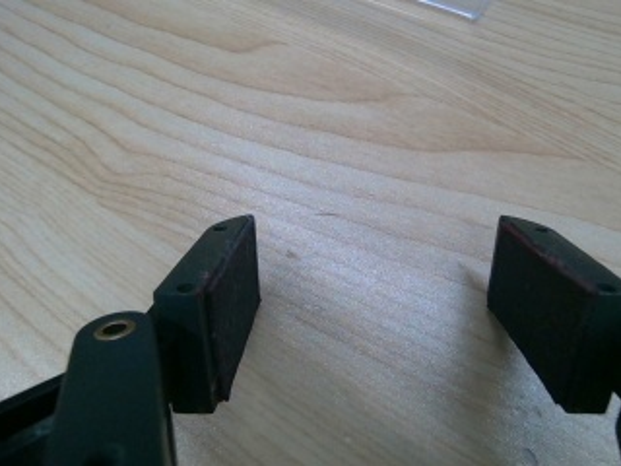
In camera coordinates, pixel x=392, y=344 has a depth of 0.10 m.
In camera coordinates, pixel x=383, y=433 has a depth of 0.09 m.
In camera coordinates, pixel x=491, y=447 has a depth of 0.09 m.
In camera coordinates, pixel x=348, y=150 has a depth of 0.13 m.
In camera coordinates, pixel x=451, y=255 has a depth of 0.11 m.
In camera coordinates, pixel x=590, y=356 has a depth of 0.06 m.
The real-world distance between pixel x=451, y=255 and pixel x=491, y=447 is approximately 0.05 m.
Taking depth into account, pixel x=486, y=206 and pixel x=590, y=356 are 0.06 m apart.
